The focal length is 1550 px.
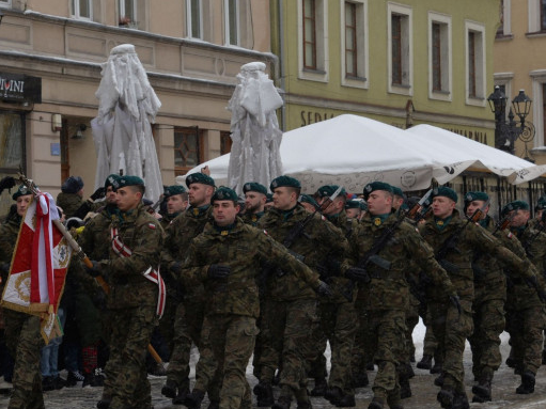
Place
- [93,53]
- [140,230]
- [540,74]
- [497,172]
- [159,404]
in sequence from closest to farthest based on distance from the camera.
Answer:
[140,230]
[159,404]
[497,172]
[93,53]
[540,74]

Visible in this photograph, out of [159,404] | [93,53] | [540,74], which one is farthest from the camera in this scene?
[540,74]

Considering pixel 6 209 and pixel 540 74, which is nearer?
pixel 6 209

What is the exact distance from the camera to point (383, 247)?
11.8 meters

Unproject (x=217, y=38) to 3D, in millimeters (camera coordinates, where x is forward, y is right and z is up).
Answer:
(27242, -976, 2910)

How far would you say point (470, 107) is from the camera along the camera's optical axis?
36752 mm

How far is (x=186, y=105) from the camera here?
26.2 meters

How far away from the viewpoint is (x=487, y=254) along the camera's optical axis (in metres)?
13.1

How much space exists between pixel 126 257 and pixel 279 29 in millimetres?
18789

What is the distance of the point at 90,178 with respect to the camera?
2448cm

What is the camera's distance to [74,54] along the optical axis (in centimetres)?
2369

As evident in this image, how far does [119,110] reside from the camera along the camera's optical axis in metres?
17.7

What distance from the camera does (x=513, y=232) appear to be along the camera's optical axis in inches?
584

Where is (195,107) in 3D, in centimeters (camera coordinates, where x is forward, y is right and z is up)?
(2641, -133, 166)

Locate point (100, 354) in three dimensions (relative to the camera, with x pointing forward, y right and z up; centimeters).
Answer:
(1460, -162, -141)

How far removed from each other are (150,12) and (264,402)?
13811mm

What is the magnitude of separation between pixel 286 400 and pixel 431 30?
23.8 m

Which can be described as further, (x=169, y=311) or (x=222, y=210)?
(x=169, y=311)

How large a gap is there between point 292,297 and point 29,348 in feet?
7.17

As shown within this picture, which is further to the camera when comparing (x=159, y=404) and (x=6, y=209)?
(x=6, y=209)

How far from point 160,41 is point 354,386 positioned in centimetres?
1357

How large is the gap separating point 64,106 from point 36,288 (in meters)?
13.1

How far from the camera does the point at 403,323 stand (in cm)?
1164
